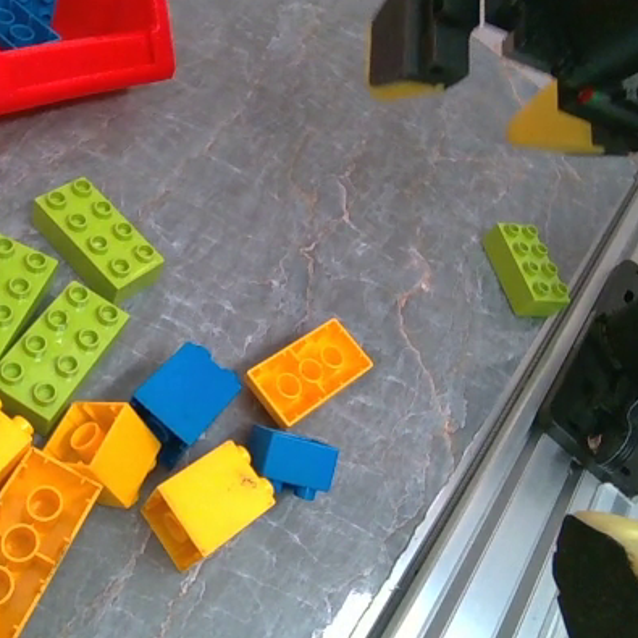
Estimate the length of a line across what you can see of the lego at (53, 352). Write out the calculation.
Physical size ≈ 3.1 cm
Edge pixels: (26, 333), (87, 376)
Size in the image = sqrt((87 - 26)^2 + (376 - 333)^2) = 75 px
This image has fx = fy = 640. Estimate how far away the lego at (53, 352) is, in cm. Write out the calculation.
Depth = focal length * physical size / size in the image = 640 * 3.1 / 75 = 26.5 cm
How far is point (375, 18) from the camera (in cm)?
31.9
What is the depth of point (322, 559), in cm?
28.2
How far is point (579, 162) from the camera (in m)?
0.553
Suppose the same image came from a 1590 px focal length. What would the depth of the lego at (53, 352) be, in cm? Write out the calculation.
Depth = focal length * physical size / size in the image = 1590 * 3.1 / 75 = 65.7 cm
